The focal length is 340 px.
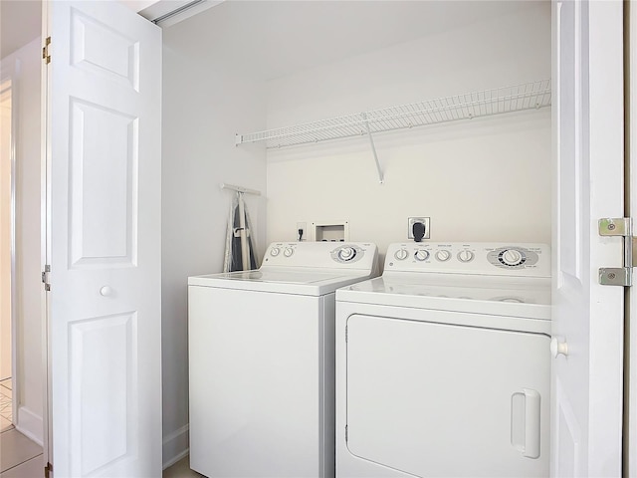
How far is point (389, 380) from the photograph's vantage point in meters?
1.26

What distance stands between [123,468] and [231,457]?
1.47ft

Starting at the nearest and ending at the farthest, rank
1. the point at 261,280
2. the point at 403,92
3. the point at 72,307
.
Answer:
the point at 72,307, the point at 261,280, the point at 403,92

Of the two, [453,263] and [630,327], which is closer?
[630,327]

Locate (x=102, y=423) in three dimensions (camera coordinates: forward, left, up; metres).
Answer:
(1.37, 0.88, -0.75)

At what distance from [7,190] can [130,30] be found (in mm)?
2323

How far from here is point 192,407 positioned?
5.66 ft

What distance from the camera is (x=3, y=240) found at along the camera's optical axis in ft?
9.37

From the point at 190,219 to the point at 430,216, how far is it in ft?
4.77

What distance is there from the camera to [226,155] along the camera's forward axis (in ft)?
7.54

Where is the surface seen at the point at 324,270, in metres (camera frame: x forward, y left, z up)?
(2.03, -0.04, -0.19)

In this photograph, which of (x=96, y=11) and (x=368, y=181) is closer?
(x=96, y=11)

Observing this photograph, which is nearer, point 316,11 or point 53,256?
point 53,256

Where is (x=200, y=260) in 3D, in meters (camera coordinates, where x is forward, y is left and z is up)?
(2.10, 0.73, -0.13)

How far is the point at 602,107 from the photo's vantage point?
55 centimetres

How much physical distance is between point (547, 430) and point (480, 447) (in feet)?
0.70

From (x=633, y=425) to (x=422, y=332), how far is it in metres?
0.70

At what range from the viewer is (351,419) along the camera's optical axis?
4.41 feet

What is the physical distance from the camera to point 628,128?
53 centimetres

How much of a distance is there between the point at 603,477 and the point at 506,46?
2.05 meters

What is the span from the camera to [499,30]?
189cm

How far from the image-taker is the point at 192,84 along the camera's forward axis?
6.78 feet

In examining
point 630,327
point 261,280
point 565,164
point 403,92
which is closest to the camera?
point 630,327
